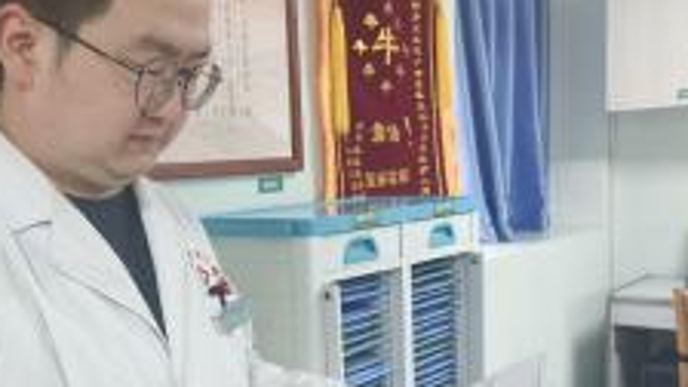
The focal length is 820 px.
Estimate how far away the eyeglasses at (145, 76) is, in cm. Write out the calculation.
Edge pixels: (40, 22), (220, 67)
Physical span ≈ 15.7 cm
Span in pixels = √((220 − 40)² + (67 − 22)²) = 186 px
Depth = focal length × physical span / span in pixels = 820 × 15.7 / 186 = 69.2 cm
